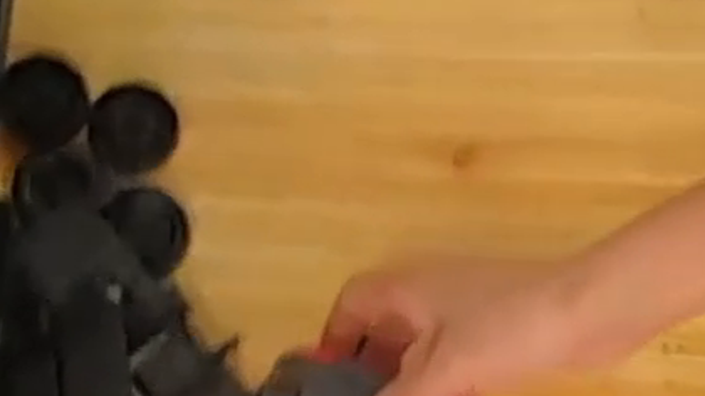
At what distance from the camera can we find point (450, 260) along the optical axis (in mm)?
601

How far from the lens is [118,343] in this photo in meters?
0.57

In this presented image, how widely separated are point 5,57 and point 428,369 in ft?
0.96

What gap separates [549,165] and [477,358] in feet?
0.61

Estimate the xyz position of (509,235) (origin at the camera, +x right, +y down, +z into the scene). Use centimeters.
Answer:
(8.4, 2.0, 60.1)

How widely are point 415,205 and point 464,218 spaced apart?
1.06 inches

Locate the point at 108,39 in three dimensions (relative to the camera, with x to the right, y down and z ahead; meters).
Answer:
(-0.133, -0.086, 0.614)

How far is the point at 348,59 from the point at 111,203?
0.15 metres

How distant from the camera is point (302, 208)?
0.60m

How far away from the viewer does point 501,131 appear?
61.3 cm

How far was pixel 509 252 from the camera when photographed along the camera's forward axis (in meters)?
0.60

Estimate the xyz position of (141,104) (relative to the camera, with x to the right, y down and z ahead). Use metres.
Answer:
(-0.109, -0.048, 0.584)

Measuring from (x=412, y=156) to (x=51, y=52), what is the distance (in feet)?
0.66

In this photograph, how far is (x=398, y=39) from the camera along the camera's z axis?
0.62m

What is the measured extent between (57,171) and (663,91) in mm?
328

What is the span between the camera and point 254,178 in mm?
601

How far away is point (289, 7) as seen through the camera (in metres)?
0.62

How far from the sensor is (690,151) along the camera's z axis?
1.990ft
